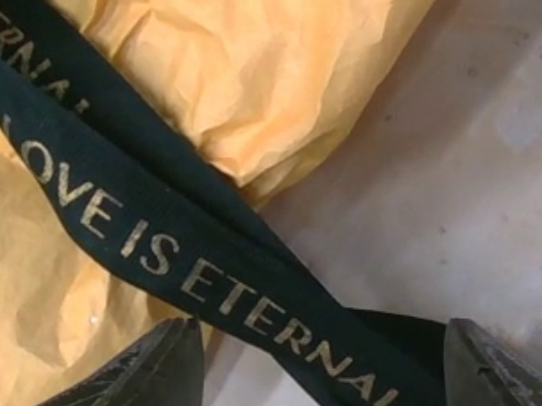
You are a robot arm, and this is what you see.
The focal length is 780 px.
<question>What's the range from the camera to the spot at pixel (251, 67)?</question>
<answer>172 millimeters</answer>
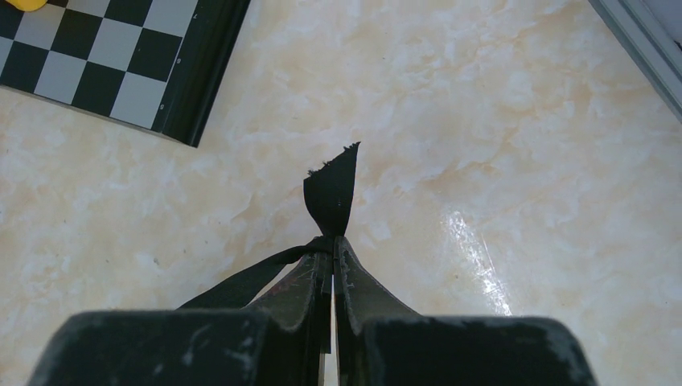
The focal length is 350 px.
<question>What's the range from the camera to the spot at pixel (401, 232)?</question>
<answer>247 millimeters</answer>
